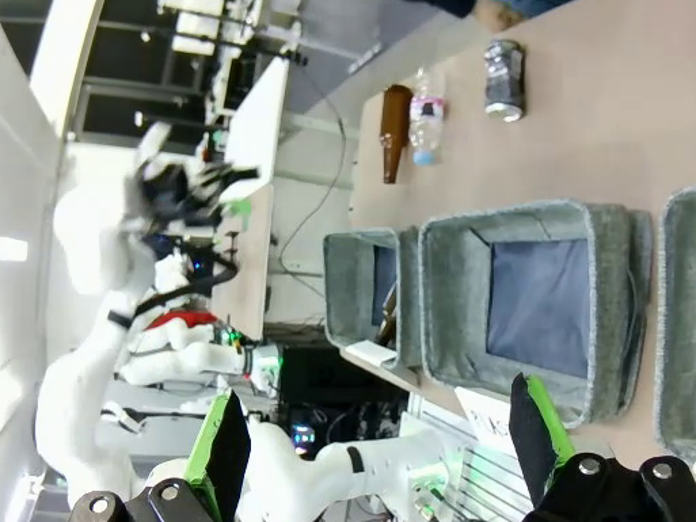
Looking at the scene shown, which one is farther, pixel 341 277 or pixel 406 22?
pixel 406 22

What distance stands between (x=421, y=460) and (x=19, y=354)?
4.035 metres

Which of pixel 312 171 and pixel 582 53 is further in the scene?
pixel 312 171

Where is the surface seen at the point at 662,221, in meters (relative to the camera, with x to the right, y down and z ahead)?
(0.247, -0.033, 0.334)

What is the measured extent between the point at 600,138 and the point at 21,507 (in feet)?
14.719

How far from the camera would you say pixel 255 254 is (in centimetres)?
202.8

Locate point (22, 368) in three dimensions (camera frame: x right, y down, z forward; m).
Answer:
(-2.886, 0.913, 3.637)

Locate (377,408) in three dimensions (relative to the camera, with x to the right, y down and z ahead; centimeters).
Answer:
(14.0, 70.1, 227.5)

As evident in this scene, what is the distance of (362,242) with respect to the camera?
99.3cm

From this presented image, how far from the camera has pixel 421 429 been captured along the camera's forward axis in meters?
1.003

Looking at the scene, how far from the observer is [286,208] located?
6.842ft

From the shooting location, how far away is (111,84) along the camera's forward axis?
15.141ft

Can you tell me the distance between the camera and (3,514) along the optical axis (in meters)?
2.705

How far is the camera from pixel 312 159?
6.942 feet

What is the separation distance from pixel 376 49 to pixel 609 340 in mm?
3005

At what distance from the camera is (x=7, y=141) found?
10.619ft

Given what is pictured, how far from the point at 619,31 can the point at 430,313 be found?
44.4 cm

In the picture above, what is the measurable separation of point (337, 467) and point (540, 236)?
22.39 inches

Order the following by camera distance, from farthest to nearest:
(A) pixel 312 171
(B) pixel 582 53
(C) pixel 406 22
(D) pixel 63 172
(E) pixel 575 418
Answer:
(D) pixel 63 172, (C) pixel 406 22, (A) pixel 312 171, (B) pixel 582 53, (E) pixel 575 418

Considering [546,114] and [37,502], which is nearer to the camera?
[546,114]

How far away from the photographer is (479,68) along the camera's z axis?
740mm

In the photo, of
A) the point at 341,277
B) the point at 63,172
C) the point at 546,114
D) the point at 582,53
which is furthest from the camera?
the point at 63,172

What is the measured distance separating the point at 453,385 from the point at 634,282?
267 millimetres
